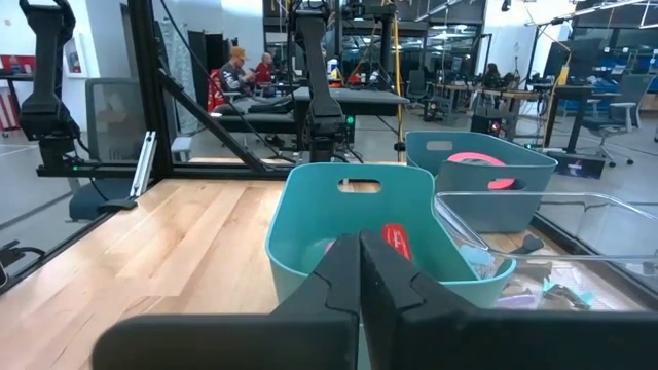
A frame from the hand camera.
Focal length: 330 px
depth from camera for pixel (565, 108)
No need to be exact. Around 400 centimeters
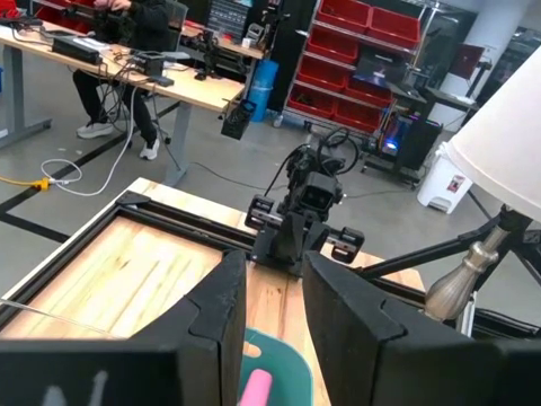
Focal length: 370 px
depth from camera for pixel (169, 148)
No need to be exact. Around 277 centimeters
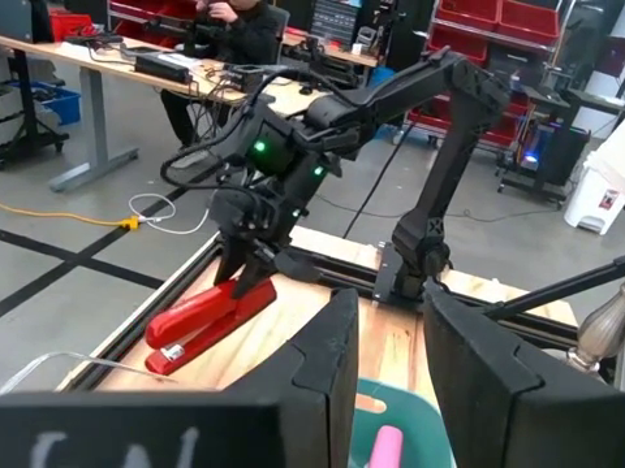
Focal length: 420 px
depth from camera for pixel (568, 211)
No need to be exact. Around 344 centimeters
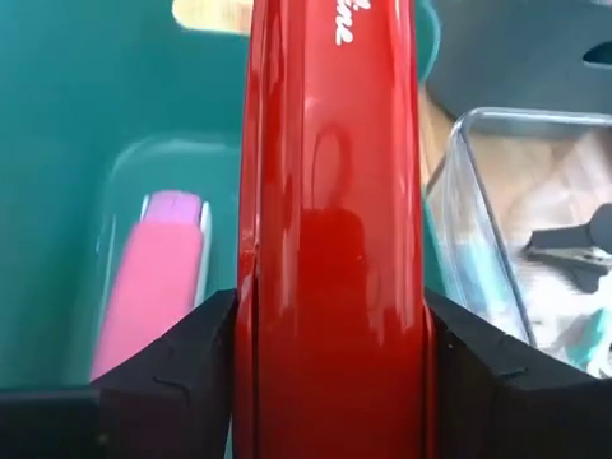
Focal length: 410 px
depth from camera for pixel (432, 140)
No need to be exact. Around 32 centimeters
